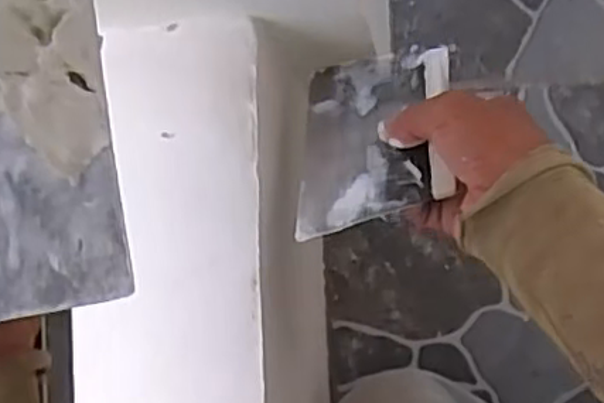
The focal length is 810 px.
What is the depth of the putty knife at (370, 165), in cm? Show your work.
Opposite edges: (447, 46), (300, 241)
Real size across the line of sight ≈ 15.0 cm
Size in pixels = sqrt((447 - 300)^2 + (241 - 46)^2) = 244 px
Distance = focal length * real size / size in pixels = 810 * 15.0 / 244 = 49.8 cm
